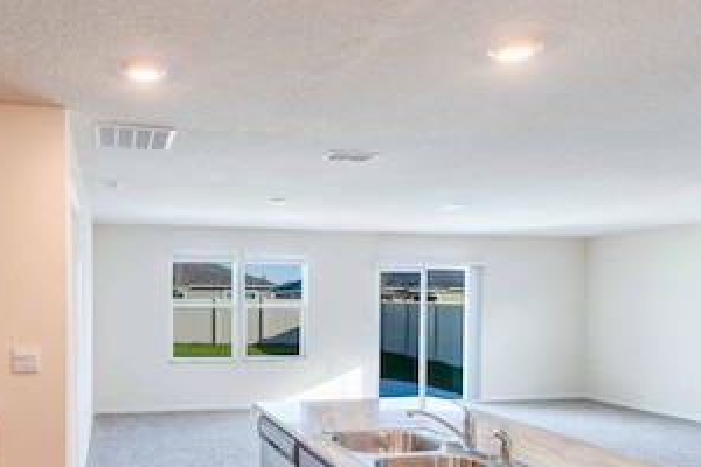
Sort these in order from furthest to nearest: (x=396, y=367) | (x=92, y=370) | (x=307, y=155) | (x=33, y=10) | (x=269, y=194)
(x=396, y=367) > (x=92, y=370) > (x=269, y=194) > (x=307, y=155) > (x=33, y=10)

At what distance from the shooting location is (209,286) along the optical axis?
7691mm

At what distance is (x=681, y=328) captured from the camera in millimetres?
8257

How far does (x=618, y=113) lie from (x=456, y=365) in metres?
6.31

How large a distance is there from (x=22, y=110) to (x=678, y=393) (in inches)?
319

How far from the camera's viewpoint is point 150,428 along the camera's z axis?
6289mm

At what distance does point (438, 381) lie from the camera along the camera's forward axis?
9341 mm

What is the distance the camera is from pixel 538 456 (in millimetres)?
2376

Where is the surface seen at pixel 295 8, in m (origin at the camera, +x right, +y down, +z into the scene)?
(-0.20, -0.71, 2.11)

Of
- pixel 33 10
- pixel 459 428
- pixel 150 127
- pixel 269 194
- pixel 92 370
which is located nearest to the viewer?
pixel 33 10

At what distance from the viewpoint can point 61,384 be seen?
9.18 ft

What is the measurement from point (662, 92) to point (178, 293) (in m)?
5.75

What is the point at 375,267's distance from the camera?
8.53 m

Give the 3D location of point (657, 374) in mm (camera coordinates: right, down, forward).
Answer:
(3731, 1847, 8529)

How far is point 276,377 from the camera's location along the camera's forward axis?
7.85 m

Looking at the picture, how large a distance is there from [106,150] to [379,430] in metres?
2.42

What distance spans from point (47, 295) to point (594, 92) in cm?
271

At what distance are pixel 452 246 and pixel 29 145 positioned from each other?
22.5 feet

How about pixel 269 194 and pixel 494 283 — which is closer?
pixel 269 194

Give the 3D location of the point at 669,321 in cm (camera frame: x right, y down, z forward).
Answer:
(376, 115, 841)

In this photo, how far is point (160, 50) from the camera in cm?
236

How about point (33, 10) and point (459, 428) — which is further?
point (459, 428)

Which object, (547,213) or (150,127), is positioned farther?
(547,213)
